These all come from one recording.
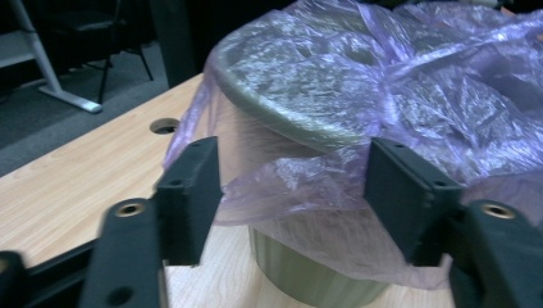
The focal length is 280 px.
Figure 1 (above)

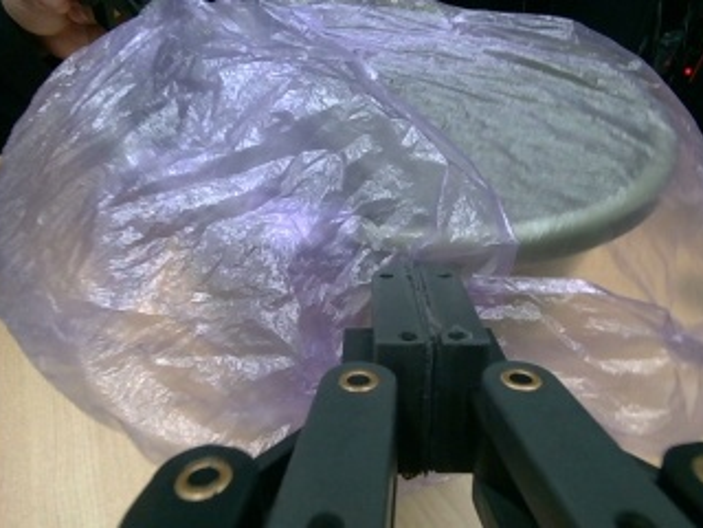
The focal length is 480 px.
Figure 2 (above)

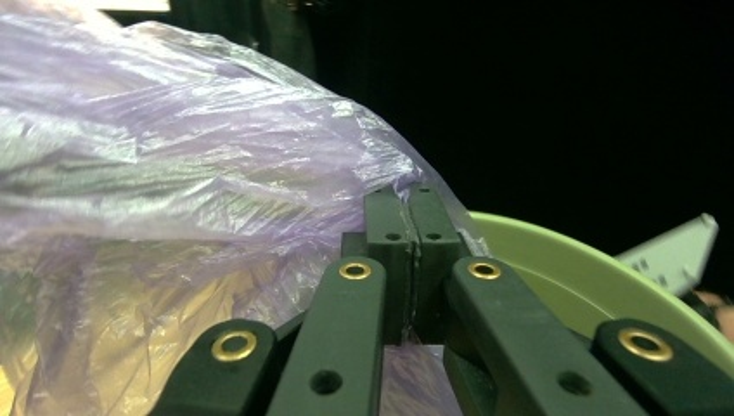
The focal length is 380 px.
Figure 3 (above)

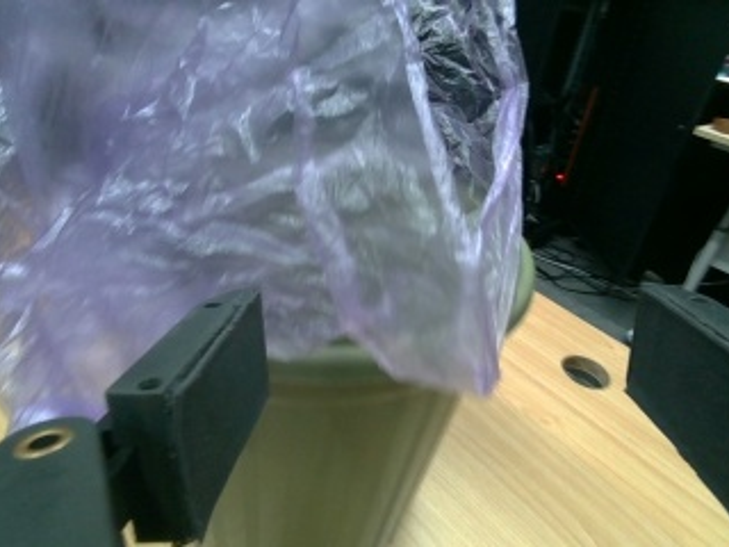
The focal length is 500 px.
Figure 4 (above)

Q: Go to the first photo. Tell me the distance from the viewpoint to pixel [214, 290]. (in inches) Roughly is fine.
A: Pixel [214, 290] sits about 10 inches away.
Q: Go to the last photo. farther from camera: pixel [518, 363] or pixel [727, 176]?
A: Pixel [727, 176] is the farther one.
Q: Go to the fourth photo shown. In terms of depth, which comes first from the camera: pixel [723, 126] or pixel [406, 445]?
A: Pixel [406, 445] is closer to the camera.
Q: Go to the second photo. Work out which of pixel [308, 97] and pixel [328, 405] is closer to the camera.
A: It looks like pixel [328, 405] is nearer.
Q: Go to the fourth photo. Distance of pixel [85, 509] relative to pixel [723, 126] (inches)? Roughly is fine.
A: I get 64 inches.
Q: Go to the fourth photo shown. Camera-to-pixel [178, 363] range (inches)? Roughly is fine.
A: Looks like 3 inches.
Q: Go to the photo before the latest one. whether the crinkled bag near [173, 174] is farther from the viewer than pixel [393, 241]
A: yes
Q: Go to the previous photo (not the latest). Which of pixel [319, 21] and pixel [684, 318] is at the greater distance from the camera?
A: Pixel [319, 21] is more distant.
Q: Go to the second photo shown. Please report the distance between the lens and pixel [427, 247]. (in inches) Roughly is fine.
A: Depth: 6 inches.
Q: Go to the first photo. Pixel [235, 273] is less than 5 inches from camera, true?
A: no
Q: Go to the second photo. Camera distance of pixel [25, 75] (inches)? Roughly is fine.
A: It's 14 inches away.
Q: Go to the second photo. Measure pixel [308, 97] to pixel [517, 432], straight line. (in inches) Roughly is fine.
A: They're about 7 inches apart.
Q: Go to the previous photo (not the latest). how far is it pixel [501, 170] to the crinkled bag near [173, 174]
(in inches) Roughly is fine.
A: Roughly 40 inches.
